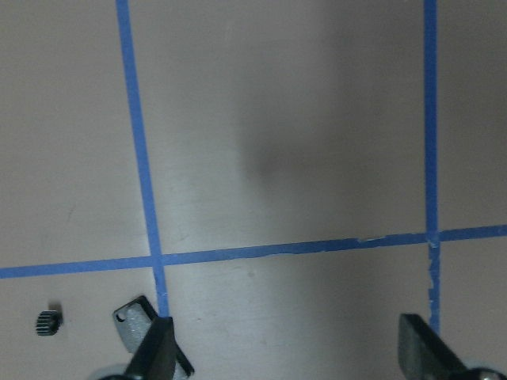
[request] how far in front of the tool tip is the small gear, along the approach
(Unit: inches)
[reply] 6.4 inches.
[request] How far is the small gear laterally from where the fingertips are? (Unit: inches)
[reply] Left 7.9 inches.
